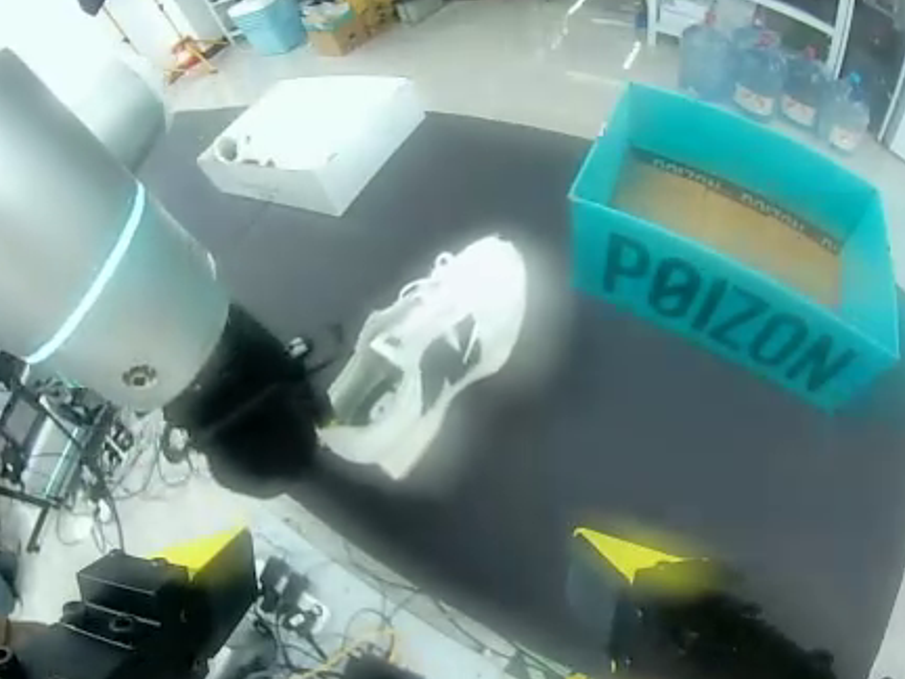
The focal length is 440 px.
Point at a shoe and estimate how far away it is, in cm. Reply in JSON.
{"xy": [447, 334], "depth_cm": 39.9}
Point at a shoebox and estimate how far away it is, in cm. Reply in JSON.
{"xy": [717, 229], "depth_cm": 50.0}
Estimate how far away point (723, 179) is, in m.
0.498
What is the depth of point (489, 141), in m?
0.684
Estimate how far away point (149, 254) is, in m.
0.153
